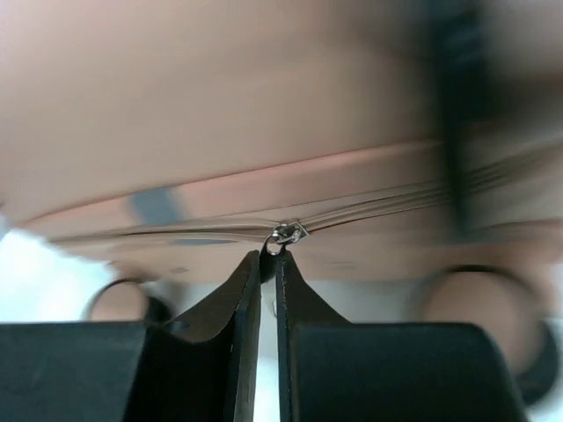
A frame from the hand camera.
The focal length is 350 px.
### Estimate depth: the spot at x=500, y=281.
0.184m

### Tell which is farther away: the spot at x=393, y=280 or the spot at x=491, y=381.
the spot at x=393, y=280

### the spot at x=250, y=265 vs the spot at x=355, y=316, which is further away
the spot at x=355, y=316

### I'm trying to figure out if the spot at x=31, y=387 or the spot at x=493, y=315 is closer to the camera. Which?
the spot at x=31, y=387

